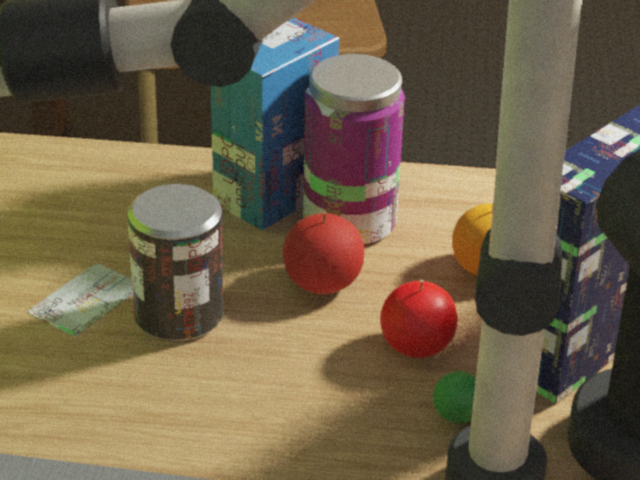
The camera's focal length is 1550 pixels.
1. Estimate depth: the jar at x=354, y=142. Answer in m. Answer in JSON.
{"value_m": 1.31}
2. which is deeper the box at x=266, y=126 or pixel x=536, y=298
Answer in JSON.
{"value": "box at x=266, y=126"}
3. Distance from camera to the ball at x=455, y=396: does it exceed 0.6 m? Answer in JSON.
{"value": true}
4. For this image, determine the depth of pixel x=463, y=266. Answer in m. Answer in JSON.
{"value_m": 1.33}
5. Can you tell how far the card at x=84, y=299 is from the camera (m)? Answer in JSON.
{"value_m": 1.31}
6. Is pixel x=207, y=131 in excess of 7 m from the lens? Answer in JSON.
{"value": false}
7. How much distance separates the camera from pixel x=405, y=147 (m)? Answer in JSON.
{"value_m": 3.22}
